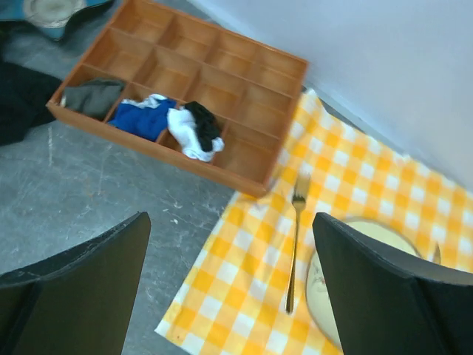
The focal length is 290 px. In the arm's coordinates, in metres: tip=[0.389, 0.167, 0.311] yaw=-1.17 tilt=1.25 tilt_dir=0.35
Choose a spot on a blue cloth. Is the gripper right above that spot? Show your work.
Blue cloth: at (143, 118)
Spot straight below the gripper: (205, 268)
Error right in the picture ≈ -0.100 m
Error up in the picture ≈ 0.208 m
Picture right, in the arm's axes = (cos(yaw), sin(yaw)) = (cos(-1.17), sin(-1.17)) = (0.390, -0.921)
Picture up, in the arm's axes = (-sin(yaw), cos(yaw)) = (0.921, 0.390)
Move = error right × picture right + error up × picture up = -0.100 × (0.390, -0.921) + 0.208 × (0.921, 0.390) = (0.153, 0.173) m
Target = tip + move = (0.389, 0.167) + (0.153, 0.173) = (0.542, 0.340) m
Distance to move = √(0.153² + 0.173²) = 0.231 m
Lined up (within 0.02 m)? 0.231 ≥ 0.02, so no
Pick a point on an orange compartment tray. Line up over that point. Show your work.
Orange compartment tray: at (165, 52)
Spot straight below the gripper: (205, 268)
Error right in the picture ≈ -0.081 m
Error up in the picture ≈ 0.348 m
Picture right, in the arm's axes = (cos(yaw), sin(yaw)) = (cos(-1.17), sin(-1.17)) = (0.390, -0.921)
Picture up, in the arm's axes = (-sin(yaw), cos(yaw)) = (0.921, 0.390)
Move = error right × picture right + error up × picture up = -0.081 × (0.390, -0.921) + 0.348 × (0.921, 0.390) = (0.289, 0.210) m
Target = tip + move = (0.389, 0.167) + (0.289, 0.210) = (0.678, 0.377) m
Distance to move = √(0.289² + 0.210²) = 0.357 m
Lined up already (within 0.02 m)? 0.357 ≥ 0.02, so no
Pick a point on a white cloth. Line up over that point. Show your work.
White cloth: at (181, 122)
Spot straight below the gripper: (205, 268)
Error right in the picture ≈ -0.043 m
Error up in the picture ≈ 0.205 m
Picture right, in the arm's axes = (cos(yaw), sin(yaw)) = (cos(-1.17), sin(-1.17)) = (0.390, -0.921)
Picture up, in the arm's axes = (-sin(yaw), cos(yaw)) = (0.921, 0.390)
Move = error right × picture right + error up × picture up = -0.043 × (0.390, -0.921) + 0.205 × (0.921, 0.390) = (0.172, 0.120) m
Target = tip + move = (0.389, 0.167) + (0.172, 0.120) = (0.561, 0.287) m
Distance to move = √(0.172² + 0.120²) = 0.210 m
Lined up already (within 0.02 m)? 0.210 ≥ 0.02, so no
